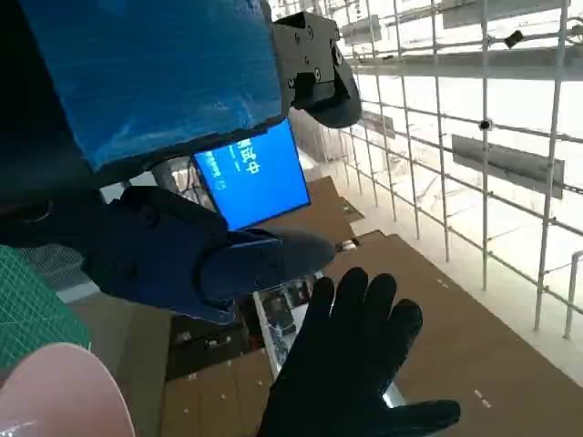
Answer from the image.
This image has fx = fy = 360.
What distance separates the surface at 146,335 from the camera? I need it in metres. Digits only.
2.70
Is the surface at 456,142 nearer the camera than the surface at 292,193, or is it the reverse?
surface at 292,193
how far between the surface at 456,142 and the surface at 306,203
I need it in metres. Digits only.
2.49
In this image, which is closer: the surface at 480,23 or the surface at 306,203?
surface at 306,203
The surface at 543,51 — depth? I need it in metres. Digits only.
2.24
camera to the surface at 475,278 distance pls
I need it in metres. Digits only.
3.26
